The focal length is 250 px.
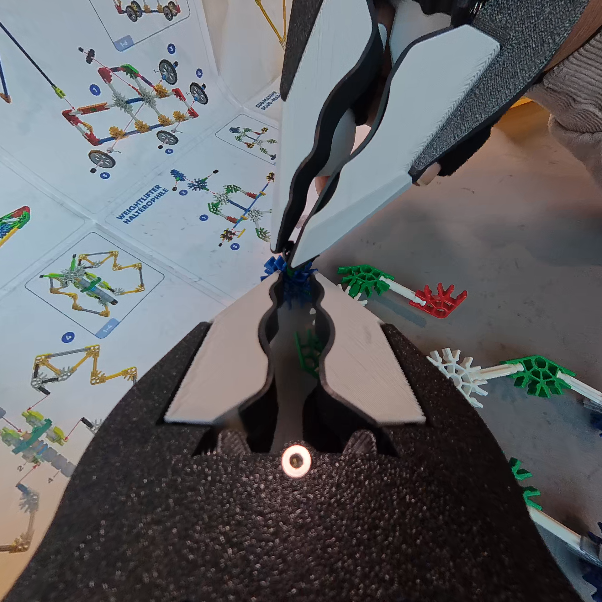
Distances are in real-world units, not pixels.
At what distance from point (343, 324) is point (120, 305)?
0.500 feet

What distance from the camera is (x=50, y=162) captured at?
7.57 inches

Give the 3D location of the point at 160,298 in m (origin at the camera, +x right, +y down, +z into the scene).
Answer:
(-0.095, -0.002, 0.171)

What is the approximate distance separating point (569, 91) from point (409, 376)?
0.598 ft

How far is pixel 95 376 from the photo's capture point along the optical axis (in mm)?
148

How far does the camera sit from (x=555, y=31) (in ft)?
0.234

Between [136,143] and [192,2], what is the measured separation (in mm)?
113

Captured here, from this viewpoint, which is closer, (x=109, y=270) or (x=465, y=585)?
(x=465, y=585)

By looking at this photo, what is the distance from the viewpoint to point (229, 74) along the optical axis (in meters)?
0.255

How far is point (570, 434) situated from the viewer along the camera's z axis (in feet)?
0.504

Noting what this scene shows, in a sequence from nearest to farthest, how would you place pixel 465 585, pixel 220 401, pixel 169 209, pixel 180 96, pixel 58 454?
pixel 465 585
pixel 220 401
pixel 58 454
pixel 169 209
pixel 180 96

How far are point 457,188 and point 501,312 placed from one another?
0.412 ft

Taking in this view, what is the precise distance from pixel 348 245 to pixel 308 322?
0.073 m

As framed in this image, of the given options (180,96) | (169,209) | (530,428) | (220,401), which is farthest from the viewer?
(180,96)

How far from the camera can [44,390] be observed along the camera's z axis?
0.466 ft

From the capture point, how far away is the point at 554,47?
0.237 ft

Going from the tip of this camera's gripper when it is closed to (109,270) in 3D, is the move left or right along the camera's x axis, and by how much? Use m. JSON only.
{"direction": "left", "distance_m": 0.133}

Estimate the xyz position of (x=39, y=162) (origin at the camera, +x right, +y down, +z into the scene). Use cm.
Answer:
(-19.5, -10.3, 18.9)

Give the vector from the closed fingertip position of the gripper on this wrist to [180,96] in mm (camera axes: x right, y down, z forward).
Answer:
(-112, -176, 82)

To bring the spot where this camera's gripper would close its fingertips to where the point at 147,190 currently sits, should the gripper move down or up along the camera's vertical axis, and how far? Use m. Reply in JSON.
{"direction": "up", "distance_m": 0.076}

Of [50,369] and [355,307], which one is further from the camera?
[50,369]

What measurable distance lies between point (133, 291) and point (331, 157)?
152 mm

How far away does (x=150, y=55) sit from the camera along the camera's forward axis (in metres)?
0.202

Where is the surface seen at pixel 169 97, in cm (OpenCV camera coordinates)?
(-12.0, -18.5, 23.0)

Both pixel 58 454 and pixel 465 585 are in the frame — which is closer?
pixel 465 585

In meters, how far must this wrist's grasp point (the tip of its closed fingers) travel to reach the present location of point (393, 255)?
0.090

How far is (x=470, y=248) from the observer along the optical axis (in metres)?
0.209
